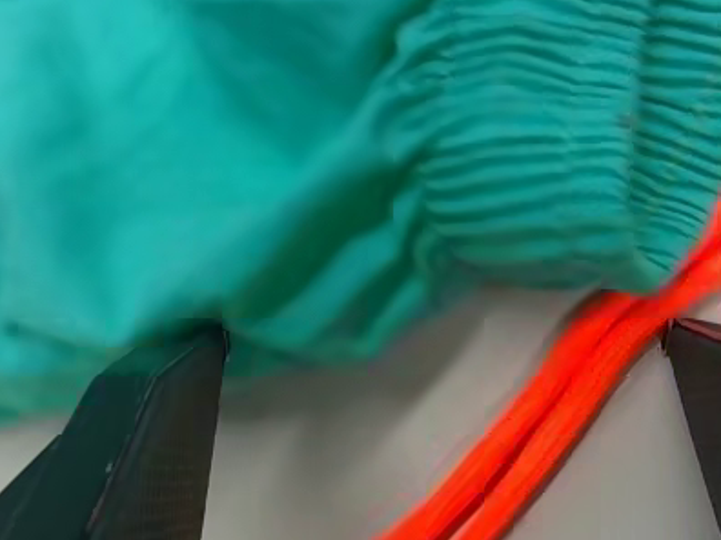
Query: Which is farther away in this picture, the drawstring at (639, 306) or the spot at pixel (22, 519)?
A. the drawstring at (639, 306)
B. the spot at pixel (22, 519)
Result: A
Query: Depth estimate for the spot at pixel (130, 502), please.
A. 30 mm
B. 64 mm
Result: B
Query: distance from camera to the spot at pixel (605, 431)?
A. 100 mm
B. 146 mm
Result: A
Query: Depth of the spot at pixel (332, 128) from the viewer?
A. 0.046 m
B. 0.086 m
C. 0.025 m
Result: B
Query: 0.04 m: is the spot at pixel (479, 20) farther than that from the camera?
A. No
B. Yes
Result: B
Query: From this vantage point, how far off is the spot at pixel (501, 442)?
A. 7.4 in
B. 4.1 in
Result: B
